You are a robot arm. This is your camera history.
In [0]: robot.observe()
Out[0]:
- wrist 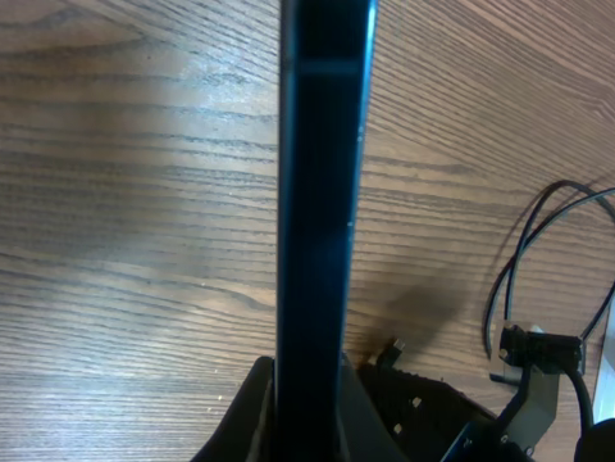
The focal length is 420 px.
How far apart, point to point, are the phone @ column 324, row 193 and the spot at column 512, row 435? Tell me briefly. Somewhere around 245 mm.
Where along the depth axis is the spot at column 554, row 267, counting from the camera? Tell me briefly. Looks like 396 mm.
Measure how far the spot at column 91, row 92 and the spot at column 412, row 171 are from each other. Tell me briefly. 204 mm
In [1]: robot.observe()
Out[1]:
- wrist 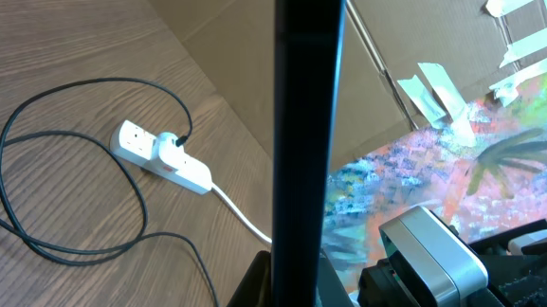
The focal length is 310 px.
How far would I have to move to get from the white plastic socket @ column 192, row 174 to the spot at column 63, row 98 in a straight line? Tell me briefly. Best guess: 236 mm.
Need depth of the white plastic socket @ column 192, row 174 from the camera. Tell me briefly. Maybe 585 mm.
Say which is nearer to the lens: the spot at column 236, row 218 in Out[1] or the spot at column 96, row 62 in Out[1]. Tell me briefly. The spot at column 96, row 62 in Out[1].
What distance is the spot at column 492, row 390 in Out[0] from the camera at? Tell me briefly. Depth: 416 mm.
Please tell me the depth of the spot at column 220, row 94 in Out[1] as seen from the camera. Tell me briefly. 937 mm or so.
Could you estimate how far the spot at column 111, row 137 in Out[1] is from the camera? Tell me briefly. 489 mm, roughly.
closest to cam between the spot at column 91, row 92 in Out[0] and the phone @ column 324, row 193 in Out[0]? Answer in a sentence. The phone @ column 324, row 193 in Out[0] is closest.
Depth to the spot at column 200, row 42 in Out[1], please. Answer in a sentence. It's roughly 876 mm from the lens.
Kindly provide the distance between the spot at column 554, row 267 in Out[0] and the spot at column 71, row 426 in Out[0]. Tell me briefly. Estimated: 411 mm.
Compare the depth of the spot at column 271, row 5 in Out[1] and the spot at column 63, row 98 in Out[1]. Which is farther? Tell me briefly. The spot at column 271, row 5 in Out[1], I'd say.
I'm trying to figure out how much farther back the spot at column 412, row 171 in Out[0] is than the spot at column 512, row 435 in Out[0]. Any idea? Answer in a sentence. Depth difference is 56 mm.
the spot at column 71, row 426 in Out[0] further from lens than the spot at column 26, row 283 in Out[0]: yep
